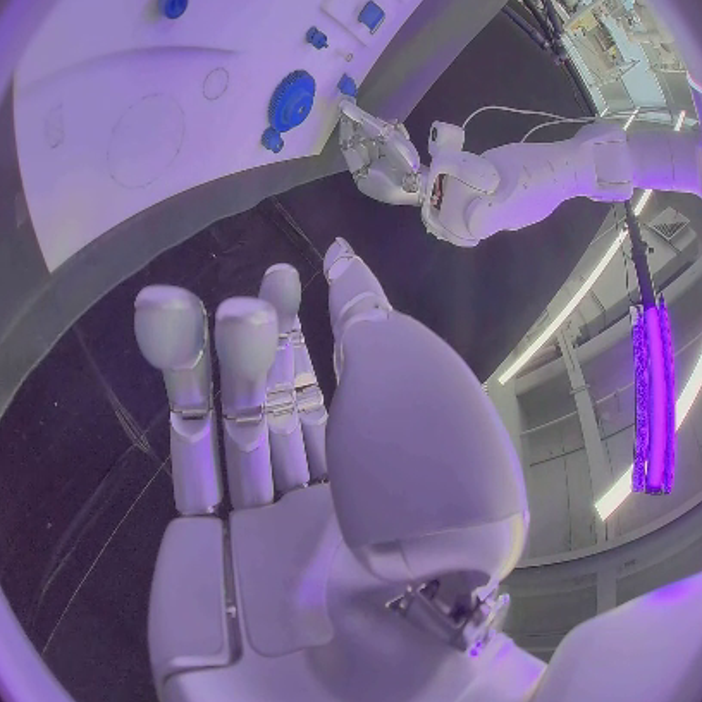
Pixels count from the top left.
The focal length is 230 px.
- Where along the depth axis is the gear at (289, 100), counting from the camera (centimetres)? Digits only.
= 17.3
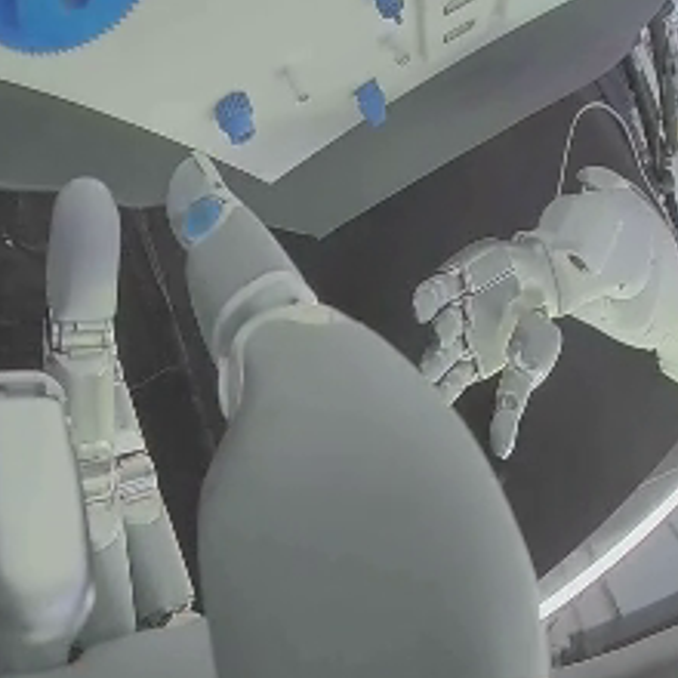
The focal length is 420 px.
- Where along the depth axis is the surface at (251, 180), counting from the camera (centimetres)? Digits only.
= 37.3
